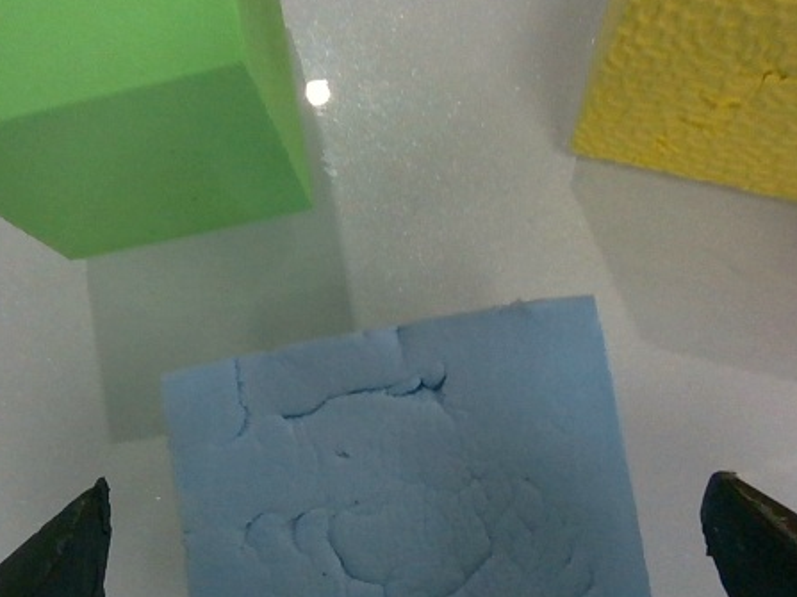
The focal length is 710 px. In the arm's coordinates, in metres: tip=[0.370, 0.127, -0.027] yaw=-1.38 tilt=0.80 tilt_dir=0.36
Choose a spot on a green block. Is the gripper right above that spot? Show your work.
Green block: at (90, 75)
Spot straight below the gripper: (374, 497)
Error right in the image ≈ -0.044 m
Error up in the image ≈ 0.064 m
Image right, in the arm's axes = (cos(yaw), sin(yaw)) = (cos(-1.38), sin(-1.38)) = (0.190, -0.982)
Image up, in the arm's axes = (-sin(yaw), cos(yaw)) = (0.982, 0.190)
Move = error right × image right + error up × image up = -0.044 × (0.190, -0.982) + 0.064 × (0.982, 0.190) = (0.054, 0.055) m
Goal = tip + move = (0.370, 0.127) + (0.054, 0.055) = (0.424, 0.182) m
Length of the move = √(0.054² + 0.055²) = 0.077 m
Lined up (within 0.02 m)? 0.077 ≥ 0.02, so no
